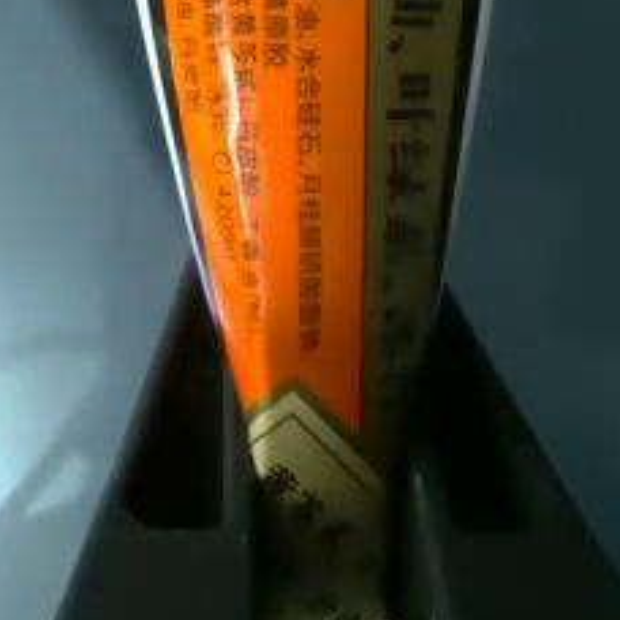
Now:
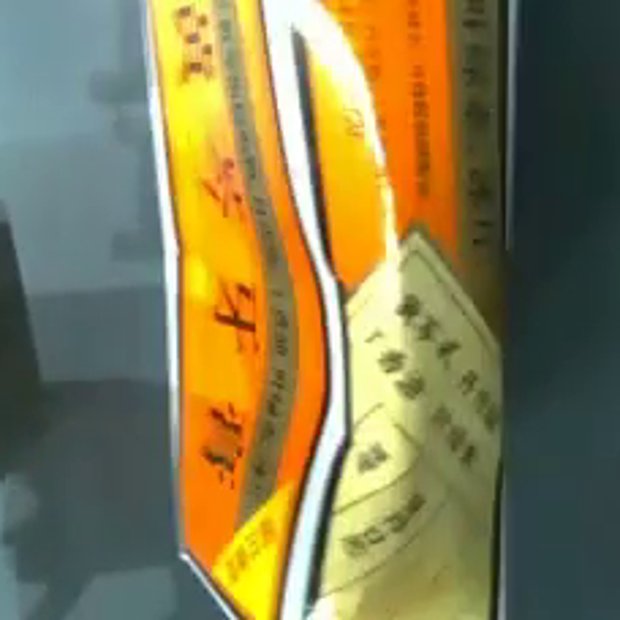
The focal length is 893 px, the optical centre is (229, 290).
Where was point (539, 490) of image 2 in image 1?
hidden
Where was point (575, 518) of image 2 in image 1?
hidden
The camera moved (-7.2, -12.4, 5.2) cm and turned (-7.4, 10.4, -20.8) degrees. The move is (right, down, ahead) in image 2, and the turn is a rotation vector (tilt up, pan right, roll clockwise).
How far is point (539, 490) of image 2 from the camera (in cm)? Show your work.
In image 1: hidden, so can't triangulate
Estimated depth ≈ 19.4 cm
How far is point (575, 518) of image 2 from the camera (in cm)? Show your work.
In image 1: hidden, so can't triangulate
Estimated depth ≈ 19.8 cm
